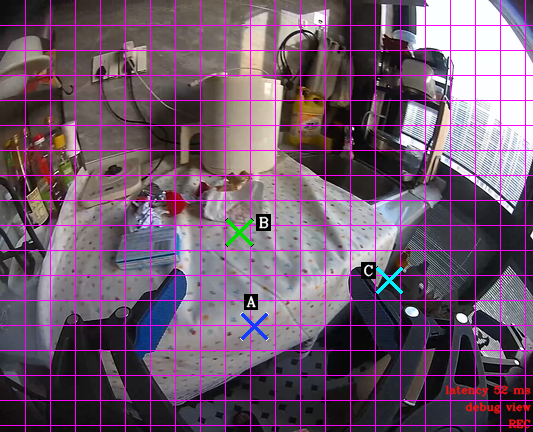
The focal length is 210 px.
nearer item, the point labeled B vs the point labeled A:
point labeled A
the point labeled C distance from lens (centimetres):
86.6
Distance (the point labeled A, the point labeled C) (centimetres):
91.9
